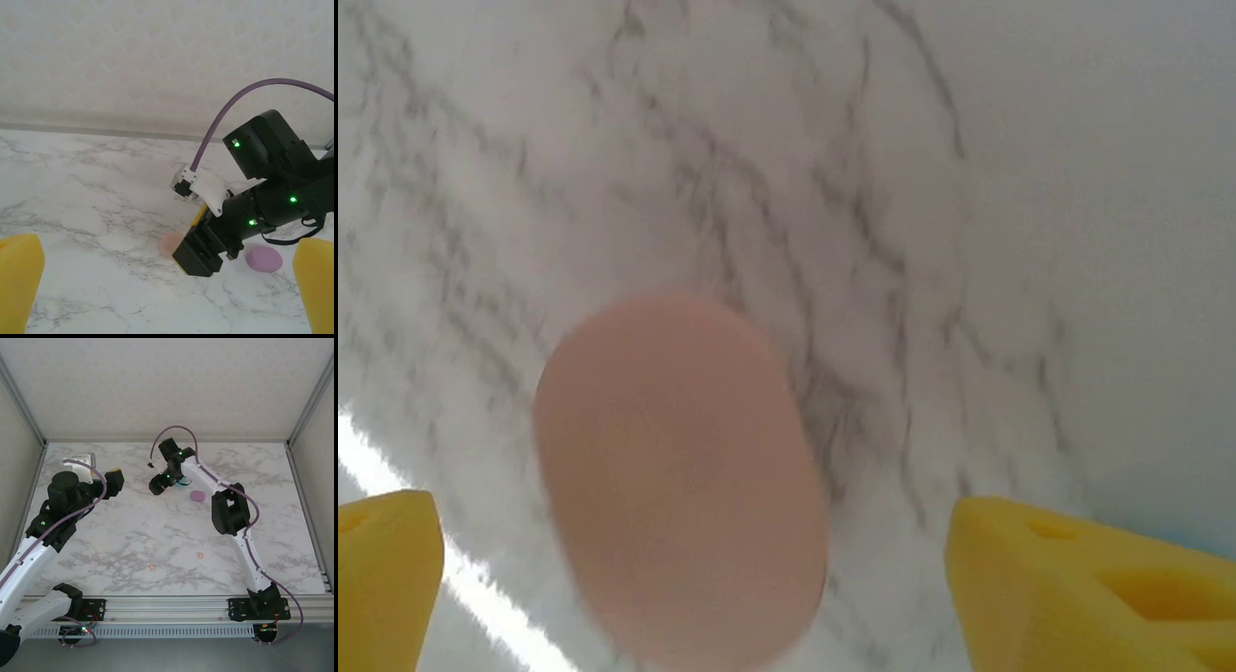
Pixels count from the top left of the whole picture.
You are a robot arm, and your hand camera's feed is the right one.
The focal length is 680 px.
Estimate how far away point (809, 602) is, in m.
0.098
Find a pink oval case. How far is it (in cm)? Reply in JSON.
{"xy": [684, 477], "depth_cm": 10.0}
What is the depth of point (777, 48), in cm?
12.0
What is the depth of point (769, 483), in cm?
9.8
